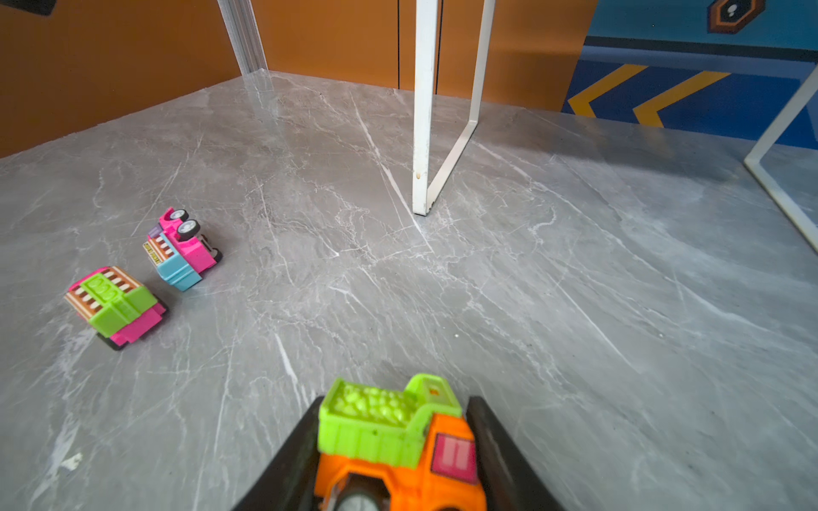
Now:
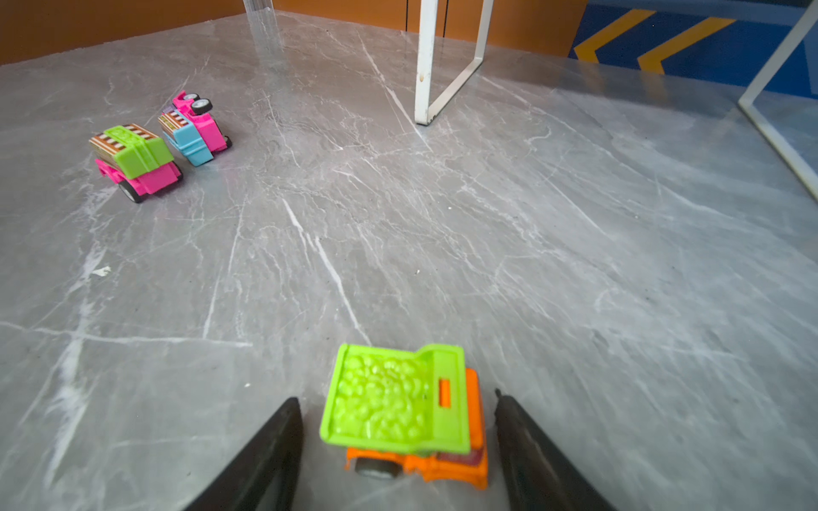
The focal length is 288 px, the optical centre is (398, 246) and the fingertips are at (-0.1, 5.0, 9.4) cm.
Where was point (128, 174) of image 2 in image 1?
[105, 333]
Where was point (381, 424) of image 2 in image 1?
out of view
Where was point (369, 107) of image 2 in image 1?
[364, 193]
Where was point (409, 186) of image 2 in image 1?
[411, 305]
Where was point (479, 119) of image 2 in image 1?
[479, 202]
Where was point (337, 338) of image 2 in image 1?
out of view
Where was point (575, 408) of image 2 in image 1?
out of view
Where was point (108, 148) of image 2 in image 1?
[83, 310]
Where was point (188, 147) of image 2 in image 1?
[174, 277]
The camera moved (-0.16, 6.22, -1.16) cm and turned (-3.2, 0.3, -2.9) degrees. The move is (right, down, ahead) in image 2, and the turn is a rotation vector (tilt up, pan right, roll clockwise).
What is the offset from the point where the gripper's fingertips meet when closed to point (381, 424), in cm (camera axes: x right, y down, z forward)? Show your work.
Match in image 1: out of view, so can't triangulate
Depth: about 7.7 cm
Right of the camera: about -0.5 cm
Down from the camera: about 4.5 cm
Offset = (right, down, depth) - fingertips = (-0.5, 4.5, 7.7) - (-0.1, 5.0, 9.4) = (-0.4, -0.5, -1.7) cm
Would the fingertips close on that exact spot? maybe
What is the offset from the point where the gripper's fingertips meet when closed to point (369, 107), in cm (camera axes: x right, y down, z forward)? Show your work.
Match in image 1: (364, 193)
Lens distortion: small, but non-square pixels can throw off triangulation
Depth: about 27.4 cm
Right of the camera: about -2.8 cm
Down from the camera: about -12.4 cm
Offset = (right, down, depth) - fingertips = (-2.8, -12.4, 27.4) - (-0.1, 5.0, 9.4) = (-2.7, -17.4, 18.0) cm
Would the fingertips close on that exact spot? no
